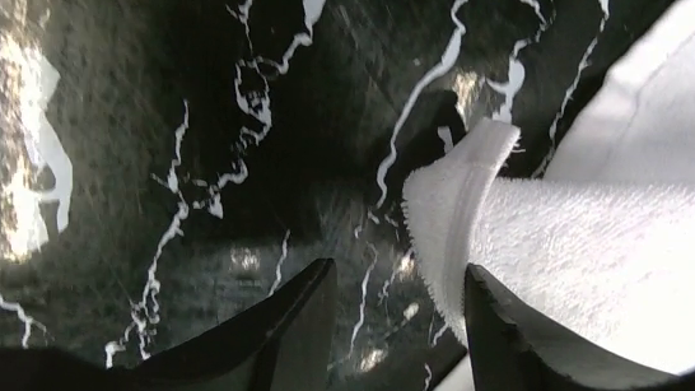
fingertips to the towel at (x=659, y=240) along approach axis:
2.1 cm.
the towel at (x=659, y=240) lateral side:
Right.
